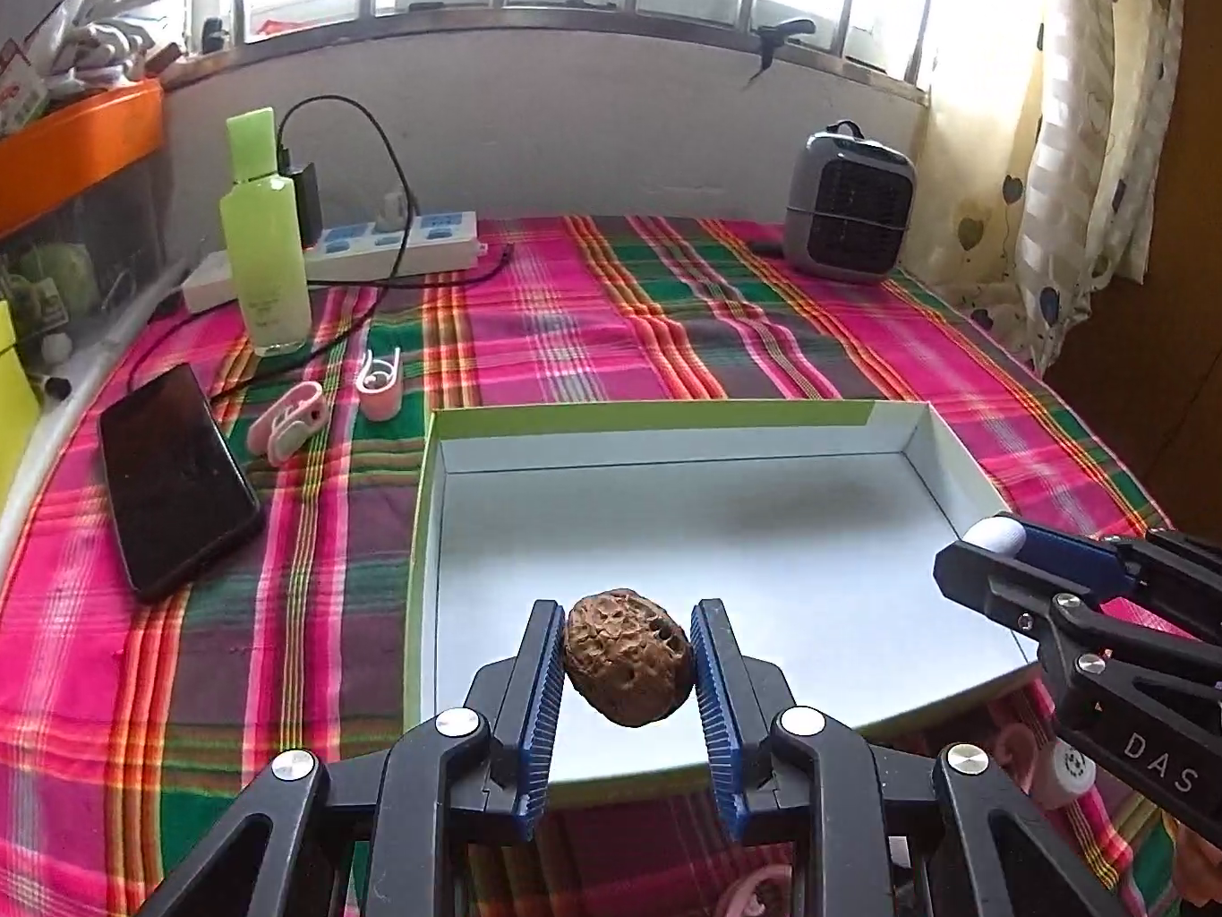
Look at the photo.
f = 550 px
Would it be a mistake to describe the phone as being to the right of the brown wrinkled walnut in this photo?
yes
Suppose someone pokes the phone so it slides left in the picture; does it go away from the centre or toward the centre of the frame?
away from the centre
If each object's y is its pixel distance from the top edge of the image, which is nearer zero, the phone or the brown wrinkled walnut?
the phone
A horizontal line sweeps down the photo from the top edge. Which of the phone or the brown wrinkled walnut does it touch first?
the phone
